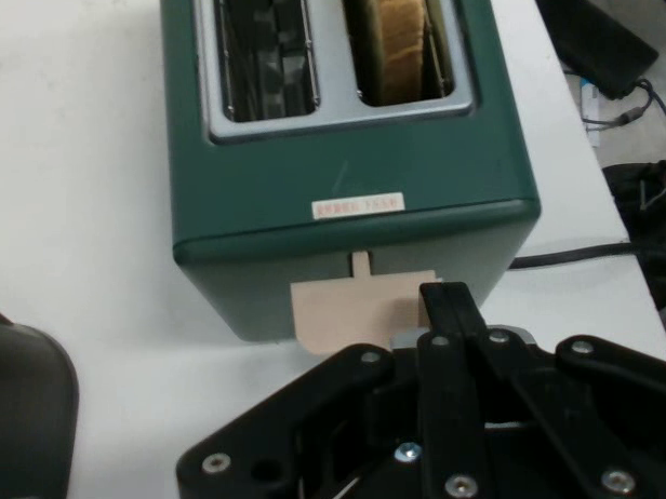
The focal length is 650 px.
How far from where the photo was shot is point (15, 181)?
15.38 inches

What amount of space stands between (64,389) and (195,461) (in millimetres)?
250

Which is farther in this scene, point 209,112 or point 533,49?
point 533,49

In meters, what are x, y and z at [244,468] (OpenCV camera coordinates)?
(-0.014, 0.036, 0.108)

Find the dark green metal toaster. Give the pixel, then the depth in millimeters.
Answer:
[348, 181], 205 millimeters

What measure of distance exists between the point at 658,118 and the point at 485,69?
2.710 ft

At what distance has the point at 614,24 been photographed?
950 mm

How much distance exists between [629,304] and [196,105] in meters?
0.244

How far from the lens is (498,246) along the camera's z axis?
0.734 feet

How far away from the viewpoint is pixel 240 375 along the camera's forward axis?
34.0cm

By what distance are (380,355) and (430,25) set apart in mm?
138

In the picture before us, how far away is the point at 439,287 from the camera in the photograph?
187 mm

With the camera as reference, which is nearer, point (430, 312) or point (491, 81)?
point (430, 312)

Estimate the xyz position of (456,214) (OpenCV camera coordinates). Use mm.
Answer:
(38, -11, 202)

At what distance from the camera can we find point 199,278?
0.219 metres

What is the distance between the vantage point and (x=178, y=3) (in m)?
0.234

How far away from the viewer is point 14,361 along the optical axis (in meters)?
0.304

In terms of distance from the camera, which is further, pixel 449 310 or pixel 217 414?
pixel 217 414
